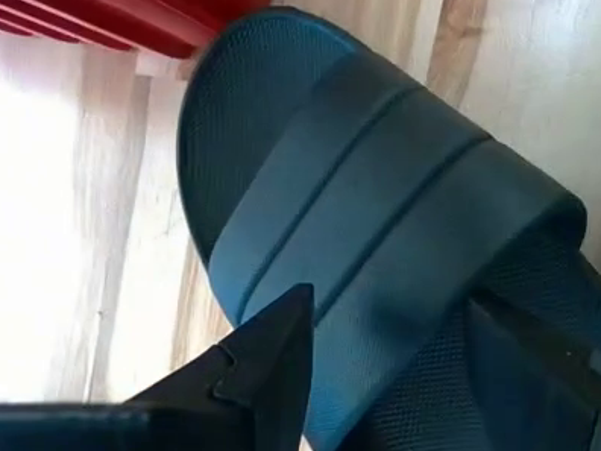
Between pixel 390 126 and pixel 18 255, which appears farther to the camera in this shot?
pixel 18 255

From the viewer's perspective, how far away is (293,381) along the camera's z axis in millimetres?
81

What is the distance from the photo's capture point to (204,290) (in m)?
0.214

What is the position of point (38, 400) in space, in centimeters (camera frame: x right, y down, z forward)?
(-13.1, 8.8, 26.0)

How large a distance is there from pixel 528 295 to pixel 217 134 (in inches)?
4.27

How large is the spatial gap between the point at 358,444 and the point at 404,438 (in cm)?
1.3

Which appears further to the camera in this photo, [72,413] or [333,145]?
[333,145]

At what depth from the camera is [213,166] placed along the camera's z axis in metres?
0.167

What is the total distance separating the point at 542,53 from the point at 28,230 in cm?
24.8

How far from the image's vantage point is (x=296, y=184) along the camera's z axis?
0.130 metres

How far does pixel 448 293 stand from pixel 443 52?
3.96 inches

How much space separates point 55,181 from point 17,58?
0.068 metres

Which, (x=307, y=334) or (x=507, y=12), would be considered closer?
(x=307, y=334)

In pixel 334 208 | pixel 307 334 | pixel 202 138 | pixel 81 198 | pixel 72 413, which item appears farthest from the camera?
pixel 81 198

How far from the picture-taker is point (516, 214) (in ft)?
0.332

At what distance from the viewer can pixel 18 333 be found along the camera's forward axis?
265 millimetres

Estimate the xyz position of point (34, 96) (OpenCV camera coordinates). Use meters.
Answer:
(-0.132, -0.064, 0.258)

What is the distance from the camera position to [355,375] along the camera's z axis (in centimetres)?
11.4

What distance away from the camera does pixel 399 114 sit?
0.393 feet

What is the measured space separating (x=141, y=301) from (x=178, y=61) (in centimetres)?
10.7

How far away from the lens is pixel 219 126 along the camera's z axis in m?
0.167

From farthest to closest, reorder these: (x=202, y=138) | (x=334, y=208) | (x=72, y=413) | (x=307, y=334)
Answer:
(x=202, y=138), (x=334, y=208), (x=307, y=334), (x=72, y=413)

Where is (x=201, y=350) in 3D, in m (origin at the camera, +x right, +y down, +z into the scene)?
(-0.042, 0.053, 0.216)
